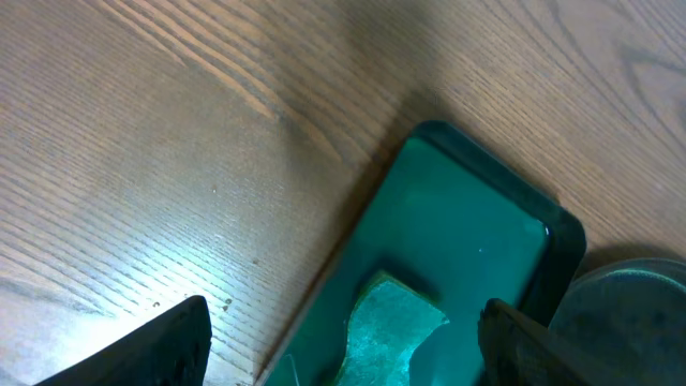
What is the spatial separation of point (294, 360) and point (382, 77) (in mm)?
244

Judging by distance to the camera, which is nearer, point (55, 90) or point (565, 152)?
point (55, 90)

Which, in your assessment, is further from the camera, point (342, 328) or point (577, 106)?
point (577, 106)

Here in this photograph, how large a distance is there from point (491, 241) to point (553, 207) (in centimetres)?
6.0

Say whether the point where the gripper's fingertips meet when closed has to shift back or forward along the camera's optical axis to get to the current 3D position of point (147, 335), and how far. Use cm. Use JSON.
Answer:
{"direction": "back", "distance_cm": 2.6}

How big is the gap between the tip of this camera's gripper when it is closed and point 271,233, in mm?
188

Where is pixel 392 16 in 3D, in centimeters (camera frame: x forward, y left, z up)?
(30.3, -4.2, 15.5)

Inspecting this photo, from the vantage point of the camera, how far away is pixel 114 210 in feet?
0.814

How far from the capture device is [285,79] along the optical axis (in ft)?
0.918

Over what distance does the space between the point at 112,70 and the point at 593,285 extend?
464mm

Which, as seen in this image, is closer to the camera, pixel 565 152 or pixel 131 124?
pixel 131 124

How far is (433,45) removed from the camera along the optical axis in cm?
31.2

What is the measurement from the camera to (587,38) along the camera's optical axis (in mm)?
351

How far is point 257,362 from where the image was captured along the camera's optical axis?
10.62 inches

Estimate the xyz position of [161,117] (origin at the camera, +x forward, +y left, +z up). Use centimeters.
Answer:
(25.7, 13.6, 5.7)

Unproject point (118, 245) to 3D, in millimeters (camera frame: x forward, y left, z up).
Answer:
(248, 163, -37)

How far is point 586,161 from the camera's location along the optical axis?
34.9 centimetres

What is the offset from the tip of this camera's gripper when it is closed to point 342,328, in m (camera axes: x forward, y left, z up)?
(0.187, 0.001, -0.076)

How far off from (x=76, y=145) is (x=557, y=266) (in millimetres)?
397

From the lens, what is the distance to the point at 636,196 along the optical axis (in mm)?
364

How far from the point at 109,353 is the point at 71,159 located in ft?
0.787

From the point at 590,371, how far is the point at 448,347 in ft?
0.898

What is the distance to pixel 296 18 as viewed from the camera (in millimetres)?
283

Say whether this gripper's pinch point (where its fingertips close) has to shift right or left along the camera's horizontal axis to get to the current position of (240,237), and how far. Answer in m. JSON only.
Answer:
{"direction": "left", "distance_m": 0.080}

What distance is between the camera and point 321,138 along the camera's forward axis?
286 millimetres
